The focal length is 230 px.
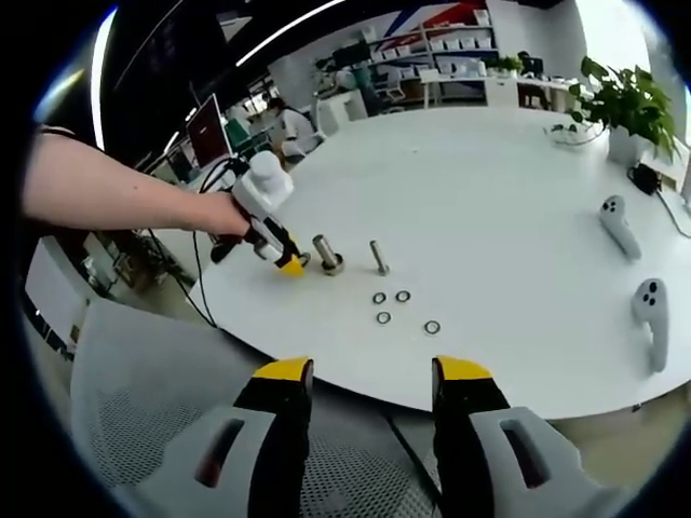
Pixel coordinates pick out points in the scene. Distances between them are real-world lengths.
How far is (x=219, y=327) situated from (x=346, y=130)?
1.046m

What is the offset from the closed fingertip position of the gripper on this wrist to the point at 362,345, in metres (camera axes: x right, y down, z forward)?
(-0.013, 0.049, 0.137)

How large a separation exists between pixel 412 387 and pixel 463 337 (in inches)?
3.15

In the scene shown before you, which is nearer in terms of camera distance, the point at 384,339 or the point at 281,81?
the point at 384,339

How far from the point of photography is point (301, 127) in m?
2.252

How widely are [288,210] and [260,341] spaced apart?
36.8cm

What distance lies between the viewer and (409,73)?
387.7 cm

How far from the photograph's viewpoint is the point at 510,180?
0.385m

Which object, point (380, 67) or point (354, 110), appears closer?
point (354, 110)

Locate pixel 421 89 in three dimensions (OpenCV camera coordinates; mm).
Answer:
(1239, -3688, 3789)

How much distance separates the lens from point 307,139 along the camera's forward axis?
2.352m

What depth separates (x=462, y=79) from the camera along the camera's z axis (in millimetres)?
1998

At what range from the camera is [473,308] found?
24.9 centimetres

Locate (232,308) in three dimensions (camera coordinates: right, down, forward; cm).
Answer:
(-25.8, 9.4, 39.0)

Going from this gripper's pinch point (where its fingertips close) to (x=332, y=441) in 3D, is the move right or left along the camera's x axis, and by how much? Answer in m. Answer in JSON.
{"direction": "left", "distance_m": 0.046}

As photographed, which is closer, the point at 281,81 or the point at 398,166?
the point at 398,166

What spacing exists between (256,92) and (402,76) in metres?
3.476

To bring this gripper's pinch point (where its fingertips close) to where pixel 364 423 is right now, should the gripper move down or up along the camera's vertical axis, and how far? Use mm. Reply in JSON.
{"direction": "down", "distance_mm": 119}

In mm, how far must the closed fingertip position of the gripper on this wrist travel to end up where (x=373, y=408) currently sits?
133

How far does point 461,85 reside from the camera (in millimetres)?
3399

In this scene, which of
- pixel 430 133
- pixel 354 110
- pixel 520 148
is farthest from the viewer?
pixel 354 110

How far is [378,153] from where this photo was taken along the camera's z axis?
65.2cm

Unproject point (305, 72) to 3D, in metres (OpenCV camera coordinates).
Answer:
(-1.389, -4.420, 3.899)

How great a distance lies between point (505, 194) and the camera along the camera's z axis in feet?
1.182

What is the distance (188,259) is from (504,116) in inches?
100.51

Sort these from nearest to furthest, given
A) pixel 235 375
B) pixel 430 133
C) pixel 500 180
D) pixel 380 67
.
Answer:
pixel 235 375 → pixel 500 180 → pixel 430 133 → pixel 380 67

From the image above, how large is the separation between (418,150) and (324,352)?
57.4 cm
